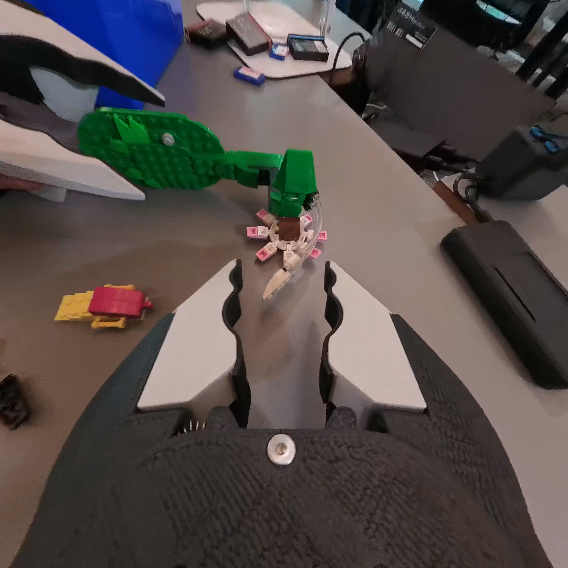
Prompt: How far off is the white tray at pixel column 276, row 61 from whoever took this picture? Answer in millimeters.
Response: Approximately 326mm.

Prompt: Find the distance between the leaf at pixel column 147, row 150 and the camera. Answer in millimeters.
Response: Approximately 162mm.

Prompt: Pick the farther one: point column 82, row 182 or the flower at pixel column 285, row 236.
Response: The flower at pixel column 285, row 236.

